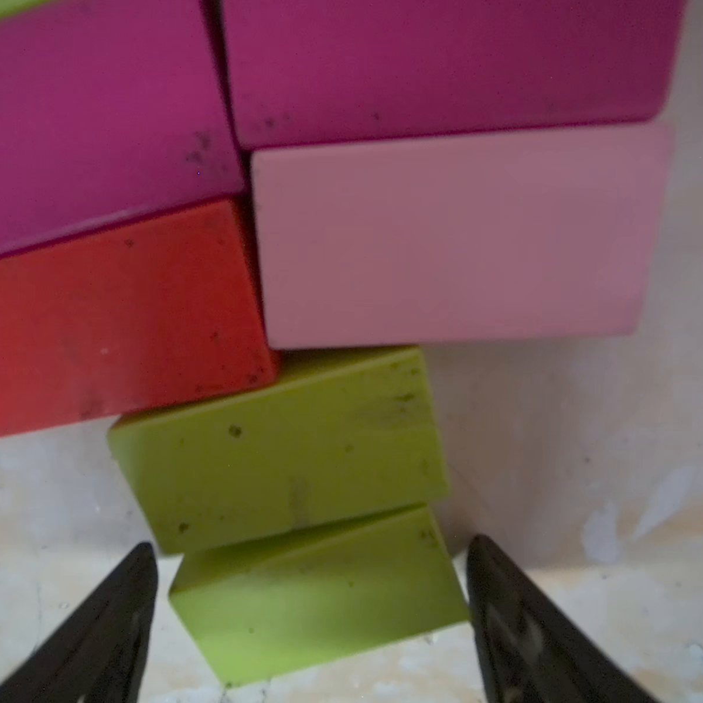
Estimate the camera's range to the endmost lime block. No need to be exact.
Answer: 84 mm
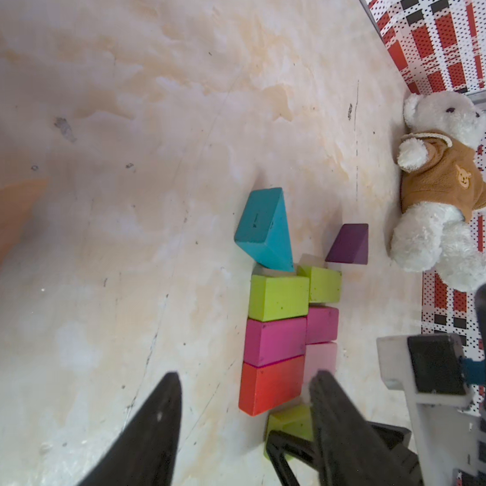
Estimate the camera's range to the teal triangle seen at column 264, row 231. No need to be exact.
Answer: 192 mm
